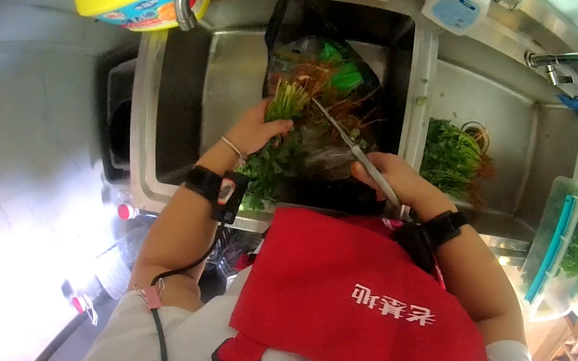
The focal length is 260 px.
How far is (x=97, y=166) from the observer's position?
903mm

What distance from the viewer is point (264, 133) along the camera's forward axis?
1.282 ft

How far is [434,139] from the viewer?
1.824 feet

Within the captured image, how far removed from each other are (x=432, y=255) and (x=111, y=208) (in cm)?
116.0

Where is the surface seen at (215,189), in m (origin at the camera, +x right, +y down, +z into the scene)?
(-0.102, 0.010, 0.345)

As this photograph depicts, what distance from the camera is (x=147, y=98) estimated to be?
1.590 ft

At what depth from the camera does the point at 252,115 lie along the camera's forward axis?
391mm

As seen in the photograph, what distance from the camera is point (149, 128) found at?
501 millimetres

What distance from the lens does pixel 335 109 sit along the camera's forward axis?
48.4cm

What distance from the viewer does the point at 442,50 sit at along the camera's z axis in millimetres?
642

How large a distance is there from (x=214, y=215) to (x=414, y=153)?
36.2 centimetres

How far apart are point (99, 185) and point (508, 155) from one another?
157.1cm

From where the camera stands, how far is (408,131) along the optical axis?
0.430m

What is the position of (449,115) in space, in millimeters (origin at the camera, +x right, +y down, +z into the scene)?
(446, -197, 610)

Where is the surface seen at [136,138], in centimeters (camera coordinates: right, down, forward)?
(-35.0, -10.3, 51.2)

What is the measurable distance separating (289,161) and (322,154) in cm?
6.4

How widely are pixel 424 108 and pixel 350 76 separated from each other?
158mm
